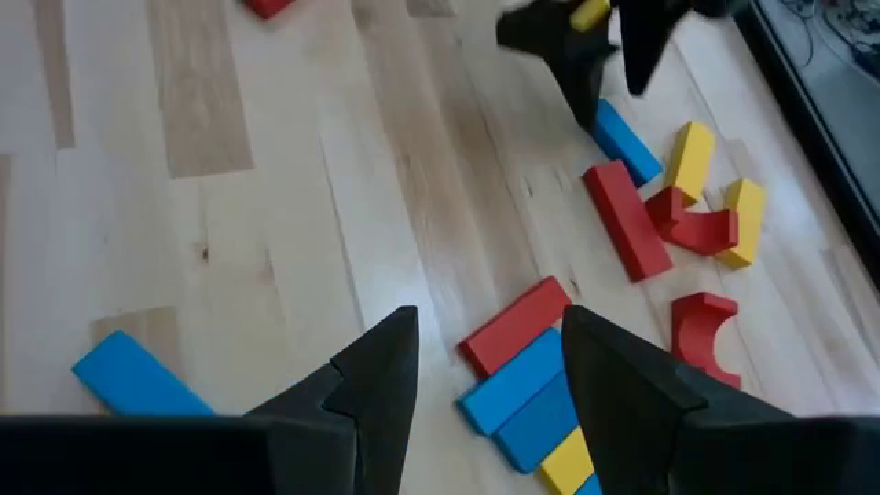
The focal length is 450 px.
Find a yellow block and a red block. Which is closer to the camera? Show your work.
Yellow block: pixel (744, 194), depth: about 36.4 cm
Red block: pixel (509, 332), depth: about 26.8 cm
Compare the depths: 26.8 < 36.4
Answer: red block
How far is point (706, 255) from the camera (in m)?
0.34
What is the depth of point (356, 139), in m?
0.30
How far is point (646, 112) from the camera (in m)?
0.38
